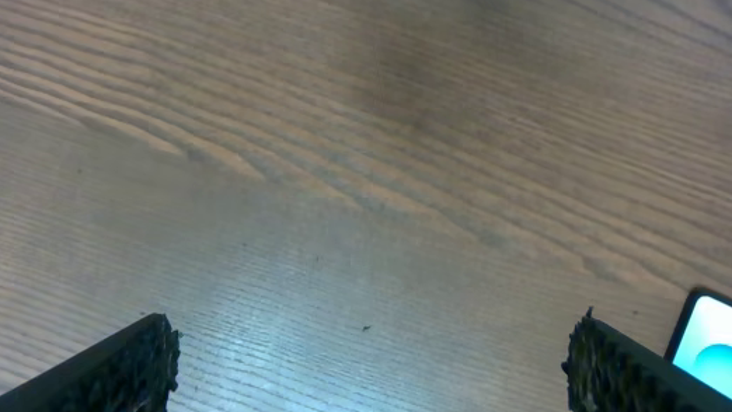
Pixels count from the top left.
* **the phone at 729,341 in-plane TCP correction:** right 0.254 meters / down 0.174 meters
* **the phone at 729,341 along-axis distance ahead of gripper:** 0.170 meters
